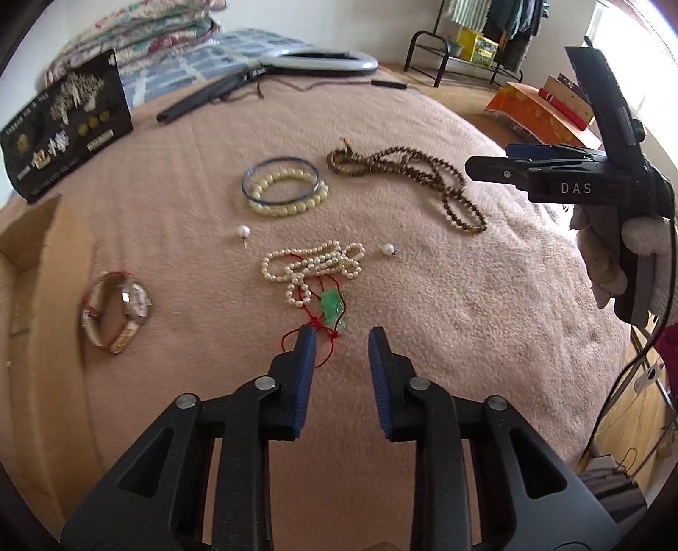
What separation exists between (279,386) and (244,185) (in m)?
0.181

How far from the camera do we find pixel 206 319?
0.482 ft

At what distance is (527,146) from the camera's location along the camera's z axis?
18.5 centimetres

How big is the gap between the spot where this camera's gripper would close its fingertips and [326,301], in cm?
3.8

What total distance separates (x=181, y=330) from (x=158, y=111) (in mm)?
372

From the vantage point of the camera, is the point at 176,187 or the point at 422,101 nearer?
the point at 176,187

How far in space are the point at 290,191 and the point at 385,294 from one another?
0.383 feet

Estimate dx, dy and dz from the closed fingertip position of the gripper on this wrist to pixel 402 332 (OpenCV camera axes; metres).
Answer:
(0.040, 0.007, 0.029)

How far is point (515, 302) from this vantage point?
18.3 cm

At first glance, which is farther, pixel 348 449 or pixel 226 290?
pixel 226 290

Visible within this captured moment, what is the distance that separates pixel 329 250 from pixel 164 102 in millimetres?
407

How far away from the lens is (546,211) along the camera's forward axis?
0.865 ft

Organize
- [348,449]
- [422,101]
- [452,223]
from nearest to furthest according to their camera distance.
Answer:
[348,449]
[452,223]
[422,101]

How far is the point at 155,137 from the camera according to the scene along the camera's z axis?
24.8 centimetres

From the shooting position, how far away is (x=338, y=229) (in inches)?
7.69

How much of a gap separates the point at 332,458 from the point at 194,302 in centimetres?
12.8

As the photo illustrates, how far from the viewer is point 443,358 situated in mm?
153

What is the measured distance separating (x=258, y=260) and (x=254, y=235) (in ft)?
0.072

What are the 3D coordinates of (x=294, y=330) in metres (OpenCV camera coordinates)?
(-0.027, 0.037, 0.151)

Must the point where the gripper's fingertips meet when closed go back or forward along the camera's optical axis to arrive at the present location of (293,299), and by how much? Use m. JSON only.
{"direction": "forward", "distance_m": 0.030}

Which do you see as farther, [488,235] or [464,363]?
[488,235]

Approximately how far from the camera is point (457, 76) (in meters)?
1.674

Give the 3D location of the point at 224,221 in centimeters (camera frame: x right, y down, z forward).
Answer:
(-9.0, -3.6, 18.8)

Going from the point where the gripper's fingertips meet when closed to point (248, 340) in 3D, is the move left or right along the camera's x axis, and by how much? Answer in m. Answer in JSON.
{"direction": "left", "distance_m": 0.054}

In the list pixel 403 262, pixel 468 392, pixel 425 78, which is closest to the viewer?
pixel 468 392

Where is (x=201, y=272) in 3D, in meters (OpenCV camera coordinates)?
(-0.096, 0.004, 0.163)

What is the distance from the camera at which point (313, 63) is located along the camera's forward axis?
355mm
